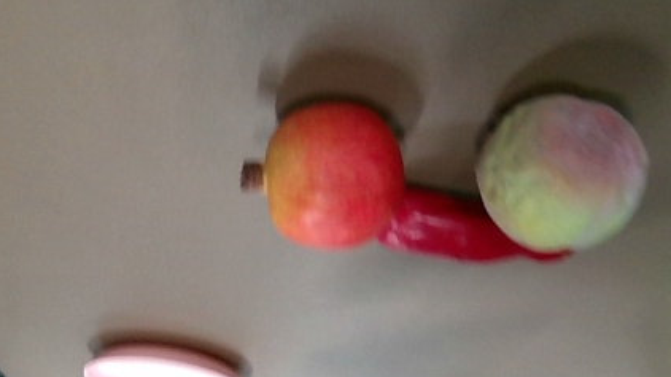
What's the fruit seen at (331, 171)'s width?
~0.080 meters.
